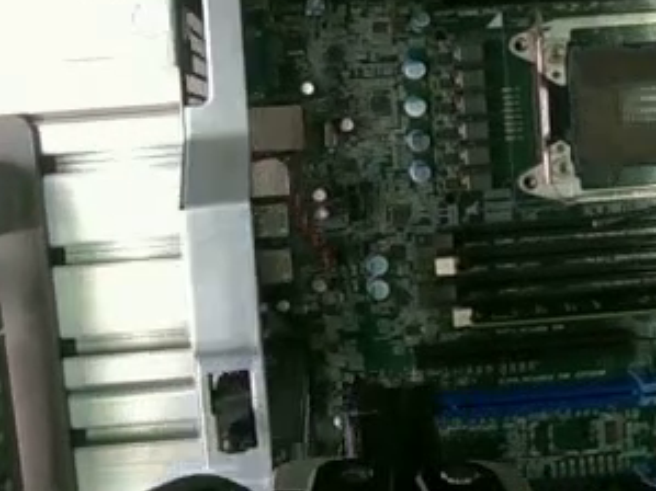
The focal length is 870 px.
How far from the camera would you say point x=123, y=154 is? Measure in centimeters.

37.0 cm.

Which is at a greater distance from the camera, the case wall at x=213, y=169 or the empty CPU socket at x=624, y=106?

The empty CPU socket.

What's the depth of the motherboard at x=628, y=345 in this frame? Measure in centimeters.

36.1 cm.

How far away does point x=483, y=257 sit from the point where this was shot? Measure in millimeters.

353 mm.

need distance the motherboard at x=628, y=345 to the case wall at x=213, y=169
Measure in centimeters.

22.3 cm.

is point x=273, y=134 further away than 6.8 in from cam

Yes.

